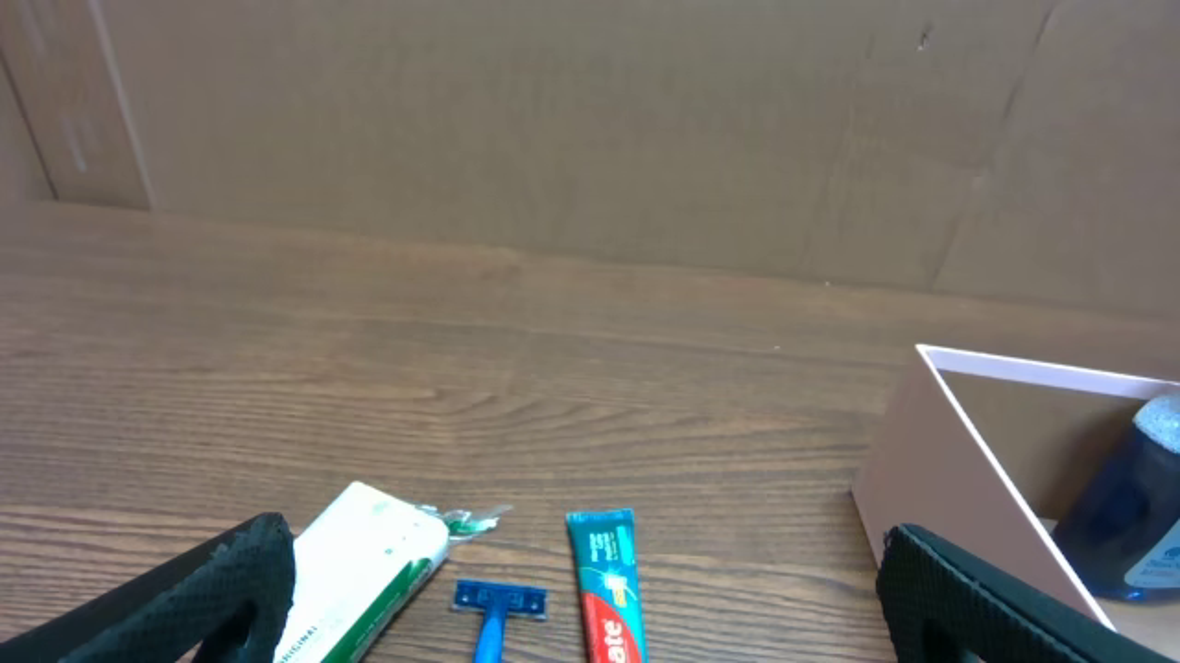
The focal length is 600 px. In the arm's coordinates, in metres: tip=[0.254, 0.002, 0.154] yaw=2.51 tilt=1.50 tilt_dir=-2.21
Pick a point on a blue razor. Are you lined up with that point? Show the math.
Blue razor: pixel (506, 601)
Going straight down, the gripper lands: below the picture
Error right in the picture ≈ -0.017 m
Error up in the picture ≈ 0.101 m
Picture right, in the arm's axes = (cos(yaw), sin(yaw)) = (cos(2.51), sin(2.51)) = (-0.807, 0.590)
Picture up, in the arm's axes = (-sin(yaw), cos(yaw)) = (-0.590, -0.807)
Move = error right * picture right + error up * picture up = -0.017 * (-0.807, 0.590) + 0.101 * (-0.590, -0.807) = (-0.046, -0.092) m
Goal = tip + move = (0.254, 0.002) + (-0.046, -0.092) = (0.208, -0.090) m
Length of the move = sqrt((-0.046)^2 + (-0.092)^2) = 0.103 m
Lined up (within 0.02 m)? 0.103 >= 0.02, so no
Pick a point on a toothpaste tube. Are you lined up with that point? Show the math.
Toothpaste tube: pixel (600, 531)
Going straight down, the gripper lands: below the picture
Error right in the picture ≈ 0.025 m
Error up in the picture ≈ 0.144 m
Picture right, in the arm's axes = (cos(yaw), sin(yaw)) = (cos(2.51), sin(2.51)) = (-0.807, 0.590)
Picture up, in the arm's axes = (-sin(yaw), cos(yaw)) = (-0.590, -0.807)
Move = error right * picture right + error up * picture up = 0.025 * (-0.807, 0.590) + 0.144 * (-0.590, -0.807) = (-0.105, -0.101) m
Goal = tip + move = (0.254, 0.002) + (-0.105, -0.101) = (0.149, -0.099) m
Length of the move = sqrt((-0.105)^2 + (-0.101)^2) = 0.146 m
Lined up (within 0.02 m)? 0.146 >= 0.02, so no
